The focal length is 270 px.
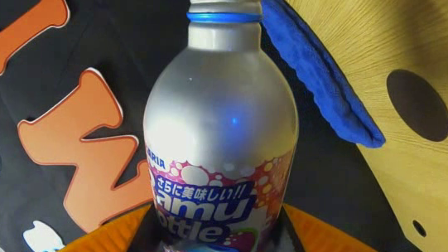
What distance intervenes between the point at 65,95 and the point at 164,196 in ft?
1.881

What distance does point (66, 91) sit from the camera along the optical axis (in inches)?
21.26

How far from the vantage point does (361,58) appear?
28.1 centimetres

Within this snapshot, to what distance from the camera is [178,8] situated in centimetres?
53.1

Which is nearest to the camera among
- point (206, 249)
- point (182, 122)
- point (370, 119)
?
point (182, 122)

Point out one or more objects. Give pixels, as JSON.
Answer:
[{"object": "silver water bottle", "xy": [219, 131]}]

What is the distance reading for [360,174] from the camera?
0.548 m

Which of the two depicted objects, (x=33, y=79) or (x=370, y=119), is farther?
(x=33, y=79)

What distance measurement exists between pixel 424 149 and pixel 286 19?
0.293 meters

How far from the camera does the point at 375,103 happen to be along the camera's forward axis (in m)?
0.327

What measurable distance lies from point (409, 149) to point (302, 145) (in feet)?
0.816

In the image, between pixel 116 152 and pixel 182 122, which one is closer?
pixel 182 122

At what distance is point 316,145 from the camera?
54.3 cm

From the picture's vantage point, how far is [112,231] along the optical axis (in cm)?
10.8

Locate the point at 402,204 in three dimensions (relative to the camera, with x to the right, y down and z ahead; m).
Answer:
(0.400, 0.211, 0.475)

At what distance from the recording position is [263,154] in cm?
8.5

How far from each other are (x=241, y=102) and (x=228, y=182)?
0.030m

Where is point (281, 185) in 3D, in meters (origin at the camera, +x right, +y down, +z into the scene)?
(0.023, 0.027, 0.102)
